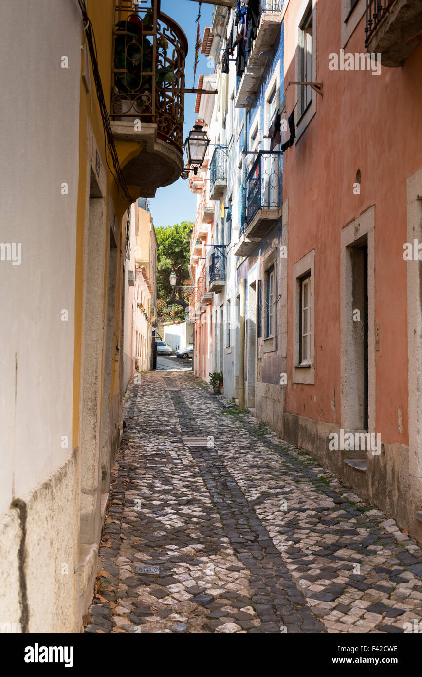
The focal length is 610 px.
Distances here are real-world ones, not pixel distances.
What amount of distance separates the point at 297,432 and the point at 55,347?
24.6ft

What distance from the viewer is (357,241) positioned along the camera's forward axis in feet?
22.6

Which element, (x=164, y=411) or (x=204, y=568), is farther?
(x=164, y=411)

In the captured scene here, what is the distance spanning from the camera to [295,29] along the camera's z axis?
10.5 metres

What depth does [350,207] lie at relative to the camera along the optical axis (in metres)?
7.08

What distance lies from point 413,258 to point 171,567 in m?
3.07

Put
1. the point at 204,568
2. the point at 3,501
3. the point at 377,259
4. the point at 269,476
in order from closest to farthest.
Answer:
the point at 3,501 → the point at 204,568 → the point at 377,259 → the point at 269,476

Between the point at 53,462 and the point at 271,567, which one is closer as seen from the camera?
the point at 53,462

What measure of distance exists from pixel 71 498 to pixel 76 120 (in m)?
1.87

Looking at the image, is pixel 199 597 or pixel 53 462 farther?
pixel 199 597

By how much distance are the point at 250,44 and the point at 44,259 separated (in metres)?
13.0

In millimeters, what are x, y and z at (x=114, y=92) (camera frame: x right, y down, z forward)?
(-888, -2266, 5645)

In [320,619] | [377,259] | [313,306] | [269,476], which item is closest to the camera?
[320,619]

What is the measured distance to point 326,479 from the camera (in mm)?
7258

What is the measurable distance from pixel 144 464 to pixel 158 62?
4987 millimetres

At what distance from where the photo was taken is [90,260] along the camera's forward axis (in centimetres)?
468

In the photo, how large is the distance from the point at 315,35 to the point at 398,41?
460cm

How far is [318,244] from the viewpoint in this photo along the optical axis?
8742 mm

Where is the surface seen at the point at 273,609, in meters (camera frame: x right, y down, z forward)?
(0.39, 1.68, 3.79)

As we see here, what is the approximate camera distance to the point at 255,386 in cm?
1485

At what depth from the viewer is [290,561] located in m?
4.68

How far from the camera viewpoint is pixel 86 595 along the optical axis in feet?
11.9

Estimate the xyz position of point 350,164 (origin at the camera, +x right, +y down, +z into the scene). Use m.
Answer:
(1.61, -2.00, 7.07)
